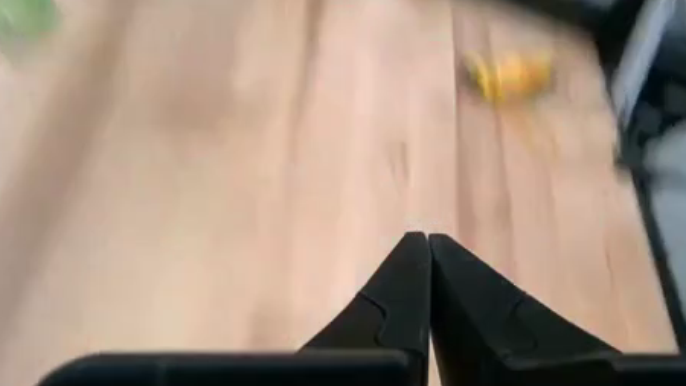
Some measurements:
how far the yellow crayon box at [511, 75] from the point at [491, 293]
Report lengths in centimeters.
About 41.1 cm.

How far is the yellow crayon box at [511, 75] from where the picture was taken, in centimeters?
Roughly 44.3 cm from the viewpoint.

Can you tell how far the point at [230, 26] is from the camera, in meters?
About 0.378 m from the camera.

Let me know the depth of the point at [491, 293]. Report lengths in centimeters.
Looks like 7.4 cm.

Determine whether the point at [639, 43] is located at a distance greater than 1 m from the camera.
no

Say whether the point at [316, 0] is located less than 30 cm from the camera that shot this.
no

